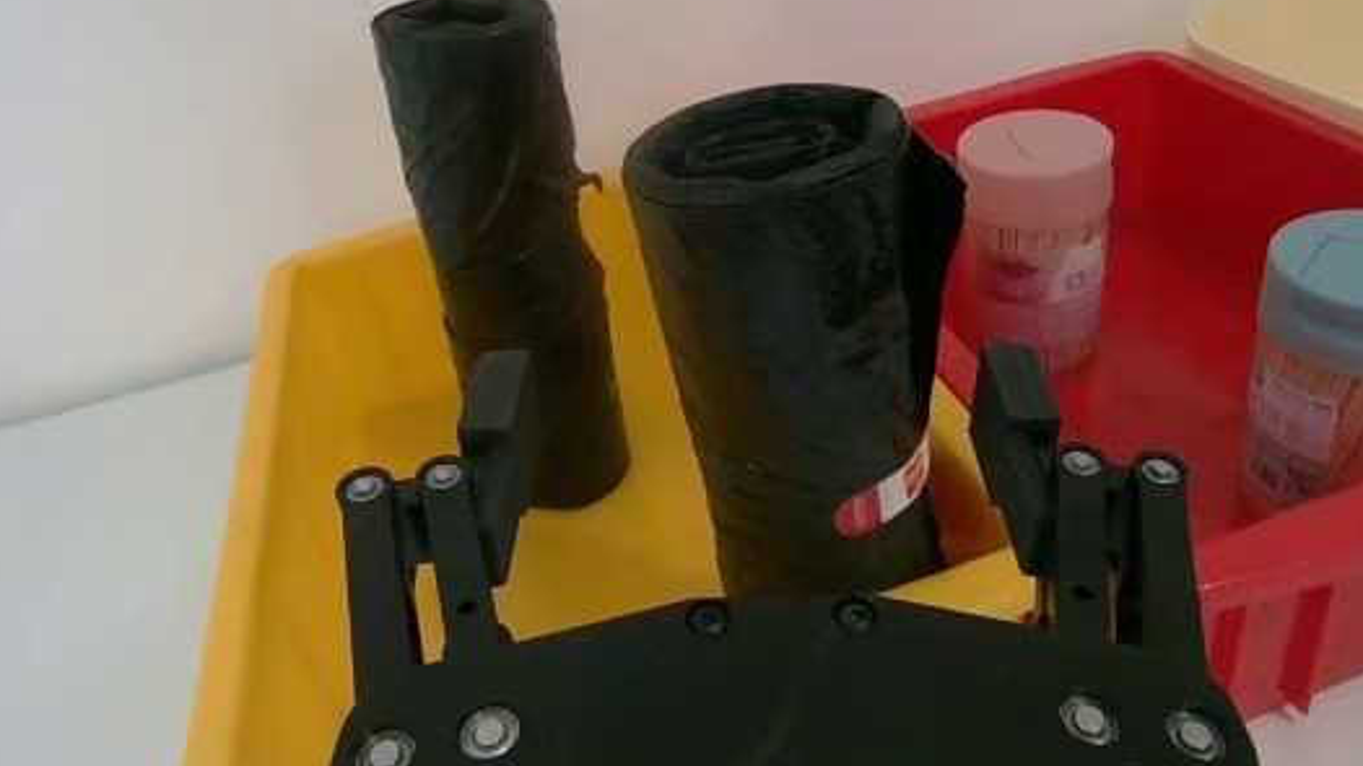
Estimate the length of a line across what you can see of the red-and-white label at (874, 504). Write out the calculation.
Actual size ≈ 2.3 cm
Endpoints: (841, 533), (928, 459)
Size in the image = √((928 - 841)² + (533 - 459)²) = 114 px
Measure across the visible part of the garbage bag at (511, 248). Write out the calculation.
Actual size ≈ 4.3 cm
Endpoints: (433, 267), (580, 233)
Size in the image = √((580 - 433)² + (267 - 233)²) = 151 px
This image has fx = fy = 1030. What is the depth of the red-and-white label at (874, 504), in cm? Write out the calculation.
Distance from the camera = focal length × actual size / size in the image = 1030 × 2.3 / 114 = 20.8 cm
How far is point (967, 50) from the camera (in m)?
0.496
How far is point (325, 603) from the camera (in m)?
0.264
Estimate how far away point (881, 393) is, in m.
0.183
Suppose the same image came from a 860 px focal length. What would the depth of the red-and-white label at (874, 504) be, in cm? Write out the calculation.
Distance from the camera = focal length × actual size / size in the image = 860 × 2.3 / 114 = 17.4 cm
